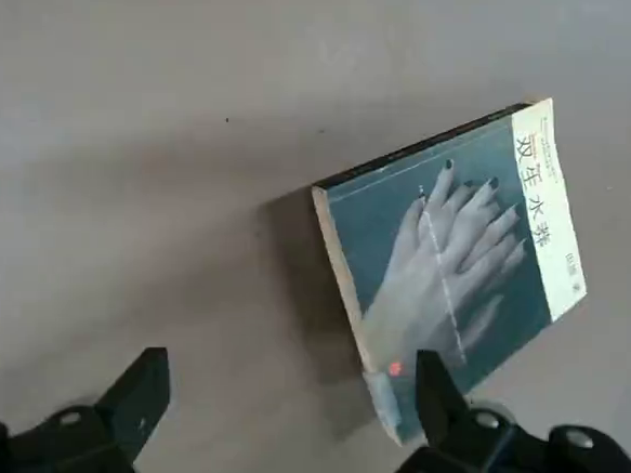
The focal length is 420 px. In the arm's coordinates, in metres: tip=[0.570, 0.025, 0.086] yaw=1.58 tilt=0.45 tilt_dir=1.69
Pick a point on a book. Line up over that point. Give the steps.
Book: at (448, 232)
Spot straight below the gripper: (237, 299)
Offset right in the picture: about 0.128 m
Offset up in the picture: about 0.034 m
Picture right, in the arm's axes = (cos(yaw), sin(yaw)) = (cos(1.58), sin(1.58)) = (-0.009, 1.000)
Picture up, in the arm's axes = (-sin(yaw), cos(yaw)) = (-1.000, -0.009)
Move = offset right * picture right + offset up * picture up = 0.128 * (-0.009, 1.000) + 0.034 * (-1.000, -0.009) = (-0.035, 0.128) m
New position = tip + move = (0.570, 0.025) + (-0.035, 0.128) = (0.535, 0.153) m
Length of the move = sqrt((-0.035)^2 + 0.128^2) = 0.133 m
Lined up to begin with (within 0.02 m)? 0.133 >= 0.02, so no
